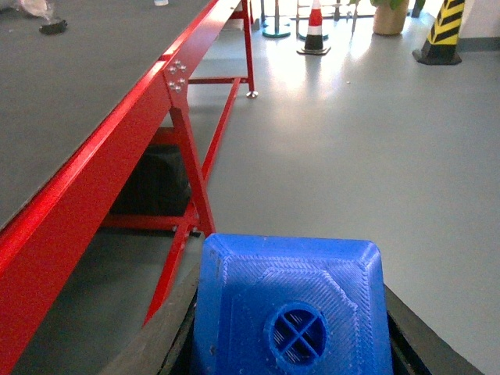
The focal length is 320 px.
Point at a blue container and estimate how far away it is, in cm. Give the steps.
Pixel: (292, 306)
Edges: (197, 304), (384, 304)
Span in pixels = 384 - 197 = 187 px
True span ≈ 4.2 cm
Distance = focal length * true span / span in pixels = 320 * 4.2 / 187 = 7.2 cm
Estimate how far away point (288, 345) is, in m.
0.064
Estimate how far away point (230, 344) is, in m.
0.064
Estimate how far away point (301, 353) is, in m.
0.065
